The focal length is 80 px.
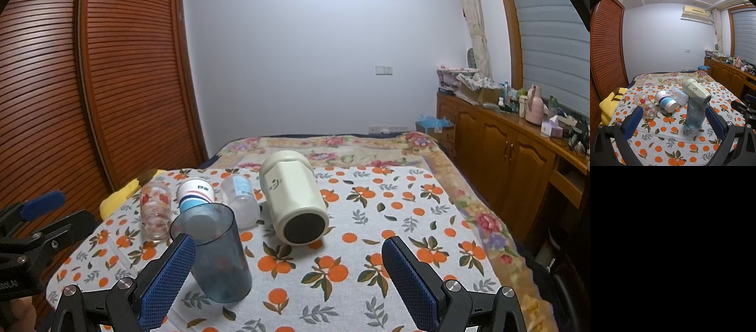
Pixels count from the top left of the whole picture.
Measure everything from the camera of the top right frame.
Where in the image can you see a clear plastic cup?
(679, 95)

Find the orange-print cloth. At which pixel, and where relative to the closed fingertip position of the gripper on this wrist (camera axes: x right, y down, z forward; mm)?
(675, 143), offset (3, 143, 56)

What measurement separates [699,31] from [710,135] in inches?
100.64

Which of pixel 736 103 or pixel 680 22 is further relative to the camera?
pixel 680 22

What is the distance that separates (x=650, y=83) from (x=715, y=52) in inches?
76.58

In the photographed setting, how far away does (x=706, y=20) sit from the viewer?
68.32 inches

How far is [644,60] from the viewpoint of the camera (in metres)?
2.105

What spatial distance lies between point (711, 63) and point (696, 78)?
3.410ft

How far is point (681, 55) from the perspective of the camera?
2.208 meters

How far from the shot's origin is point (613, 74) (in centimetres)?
81.3

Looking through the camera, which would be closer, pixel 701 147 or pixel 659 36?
pixel 701 147

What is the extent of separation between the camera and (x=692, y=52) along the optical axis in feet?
7.234

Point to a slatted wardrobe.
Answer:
[598,57]

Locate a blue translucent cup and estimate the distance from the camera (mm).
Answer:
(695, 113), 192 mm

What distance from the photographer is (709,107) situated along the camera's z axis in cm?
10.1

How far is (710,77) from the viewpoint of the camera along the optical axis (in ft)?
4.171

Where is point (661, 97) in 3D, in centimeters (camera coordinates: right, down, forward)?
(-4.5, 5.7, 30.9)

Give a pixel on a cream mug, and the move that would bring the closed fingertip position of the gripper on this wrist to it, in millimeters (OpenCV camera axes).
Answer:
[695,90], offset (98, -6, 208)

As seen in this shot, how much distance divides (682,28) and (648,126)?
7.842 feet

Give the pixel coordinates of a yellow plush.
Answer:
(610,102)

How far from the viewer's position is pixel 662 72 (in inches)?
62.09

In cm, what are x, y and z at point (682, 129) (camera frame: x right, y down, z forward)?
(3.3, 15.8, 23.3)

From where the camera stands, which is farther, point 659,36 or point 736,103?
point 659,36
